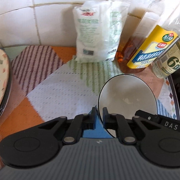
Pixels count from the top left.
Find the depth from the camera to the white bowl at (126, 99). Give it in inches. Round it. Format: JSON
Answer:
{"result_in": 7}
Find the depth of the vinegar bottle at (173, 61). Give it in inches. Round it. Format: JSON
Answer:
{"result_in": 8}
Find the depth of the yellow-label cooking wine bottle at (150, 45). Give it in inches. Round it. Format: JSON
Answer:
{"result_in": 6}
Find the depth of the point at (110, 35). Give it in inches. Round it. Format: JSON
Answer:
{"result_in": 7}
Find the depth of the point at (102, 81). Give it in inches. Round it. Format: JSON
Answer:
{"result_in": 9}
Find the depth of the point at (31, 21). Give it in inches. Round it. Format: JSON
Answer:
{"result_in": 7}
